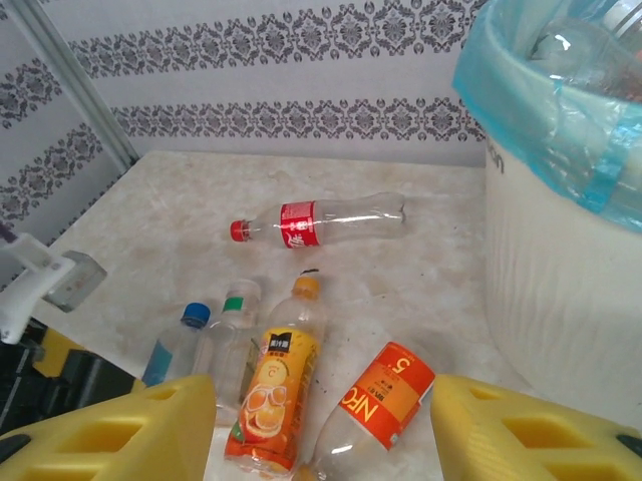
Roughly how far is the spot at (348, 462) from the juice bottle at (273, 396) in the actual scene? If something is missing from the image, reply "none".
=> about 3.3 inches
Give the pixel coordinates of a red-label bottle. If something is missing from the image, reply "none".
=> (321, 219)
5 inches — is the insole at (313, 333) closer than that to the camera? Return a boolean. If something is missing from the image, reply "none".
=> none
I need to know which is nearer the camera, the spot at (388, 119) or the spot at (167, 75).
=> the spot at (388, 119)
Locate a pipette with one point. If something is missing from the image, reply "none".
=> none
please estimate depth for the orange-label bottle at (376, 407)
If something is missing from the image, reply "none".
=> about 12.9 inches
